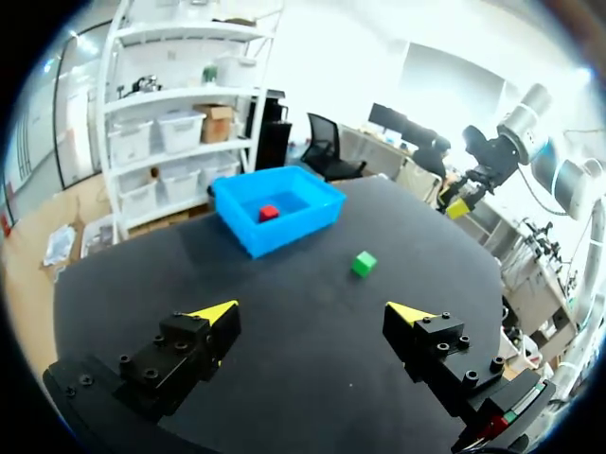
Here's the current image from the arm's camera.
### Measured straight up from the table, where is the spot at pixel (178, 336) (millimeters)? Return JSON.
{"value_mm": 168}

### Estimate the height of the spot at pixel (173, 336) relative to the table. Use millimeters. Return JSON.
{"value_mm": 166}

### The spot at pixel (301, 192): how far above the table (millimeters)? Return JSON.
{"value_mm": 19}

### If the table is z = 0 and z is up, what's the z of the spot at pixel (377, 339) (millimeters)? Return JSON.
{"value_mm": 0}

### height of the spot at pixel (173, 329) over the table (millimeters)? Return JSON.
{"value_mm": 169}

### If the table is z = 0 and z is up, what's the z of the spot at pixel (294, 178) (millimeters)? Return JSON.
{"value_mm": 42}

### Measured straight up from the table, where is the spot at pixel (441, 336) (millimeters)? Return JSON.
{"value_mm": 199}

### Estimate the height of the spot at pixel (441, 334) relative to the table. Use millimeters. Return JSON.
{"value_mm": 200}

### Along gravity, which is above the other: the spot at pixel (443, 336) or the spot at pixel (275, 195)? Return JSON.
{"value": "spot at pixel (443, 336)"}

